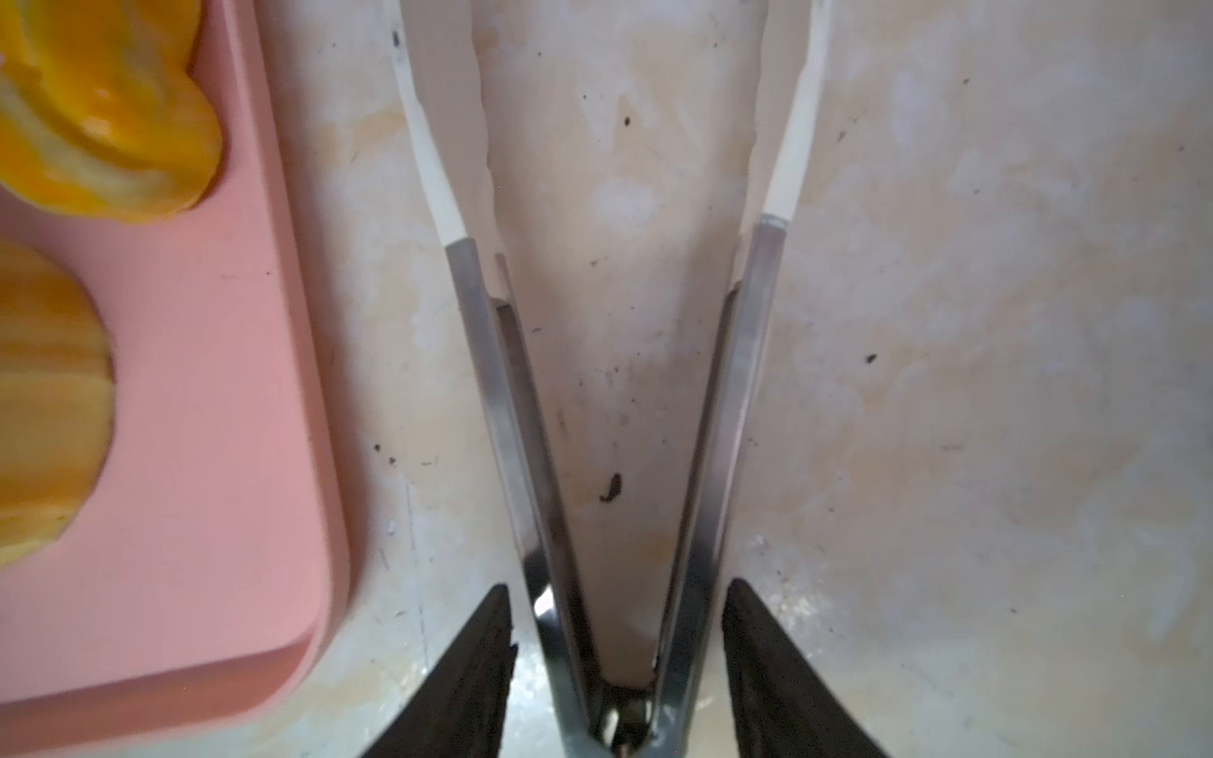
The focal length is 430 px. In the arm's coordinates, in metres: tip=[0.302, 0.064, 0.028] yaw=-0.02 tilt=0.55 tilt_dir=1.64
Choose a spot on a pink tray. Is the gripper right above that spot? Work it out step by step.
Pink tray: pixel (170, 617)
Spot straight below the gripper: (614, 581)
Error right in the image ~ -0.123 m
Error up in the image ~ -0.010 m
Image right, in the arm's axes = (cos(yaw), sin(yaw)) = (cos(-0.02), sin(-0.02)) = (1.000, -0.020)
Image up, in the arm's axes = (-sin(yaw), cos(yaw)) = (0.020, 1.000)
Move = error right * image right + error up * image up = -0.123 * (1.000, -0.020) + (-0.010) * (0.020, 1.000) = (-0.123, -0.008) m
Goal = tip + move = (0.302, 0.064) + (-0.123, -0.008) = (0.179, 0.056) m
Length of the move = sqrt((-0.123)**2 + (-0.008)**2) = 0.123 m
Lined up (within 0.02 m)? 0.123 >= 0.02, so no
